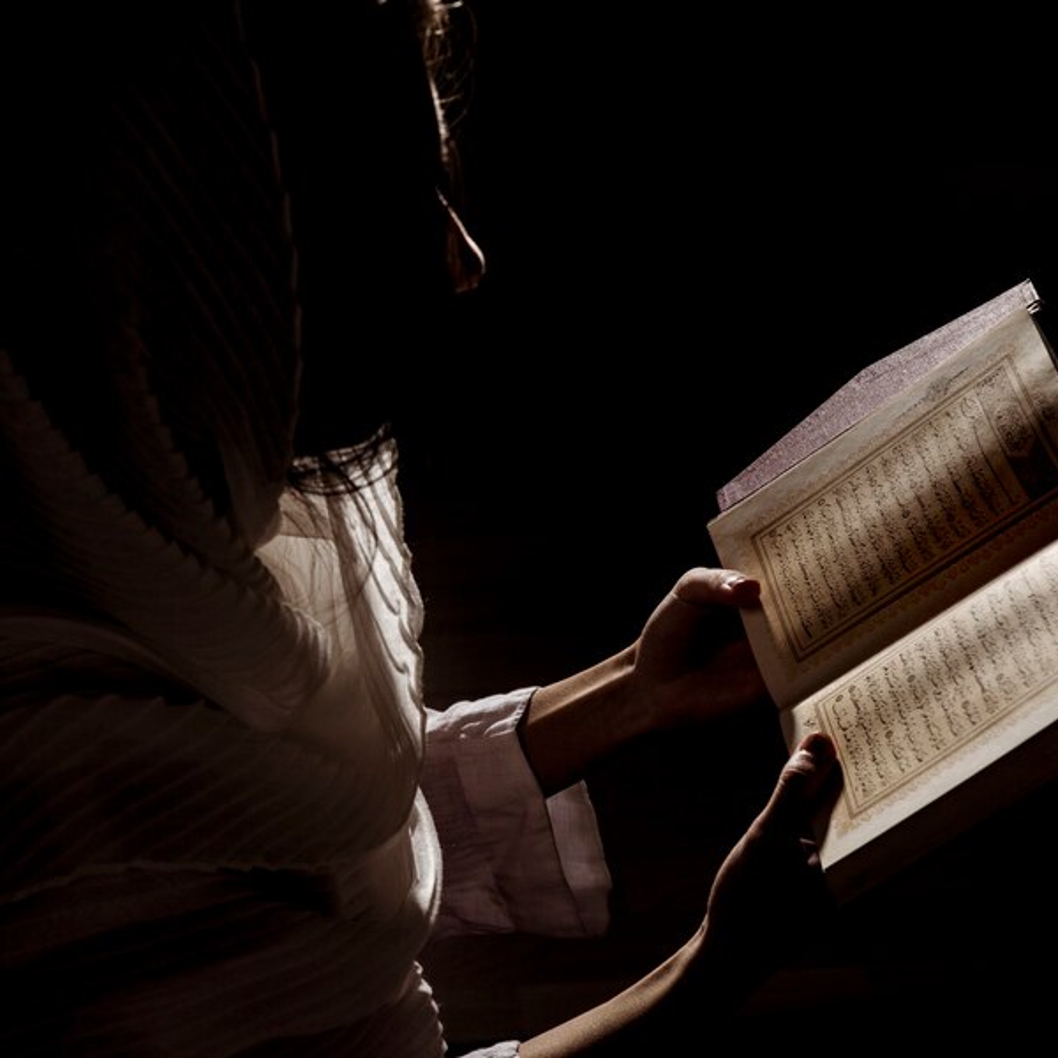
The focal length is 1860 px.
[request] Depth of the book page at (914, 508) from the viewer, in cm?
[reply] Somewhere near 92.9 cm.
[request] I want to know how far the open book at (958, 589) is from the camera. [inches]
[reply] The depth is 35.3 in.
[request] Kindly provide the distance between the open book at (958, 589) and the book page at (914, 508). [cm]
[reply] That's roughly 5.4 cm.
